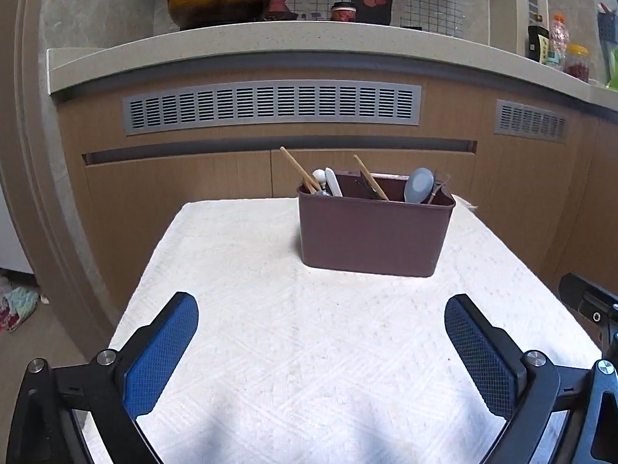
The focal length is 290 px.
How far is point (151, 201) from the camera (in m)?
0.556
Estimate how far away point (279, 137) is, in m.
0.538
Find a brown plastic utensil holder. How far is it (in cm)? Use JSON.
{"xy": [352, 232], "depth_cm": 34.4}
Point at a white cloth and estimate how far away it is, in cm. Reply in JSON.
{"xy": [314, 385], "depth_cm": 22.3}
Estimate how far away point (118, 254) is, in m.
0.603
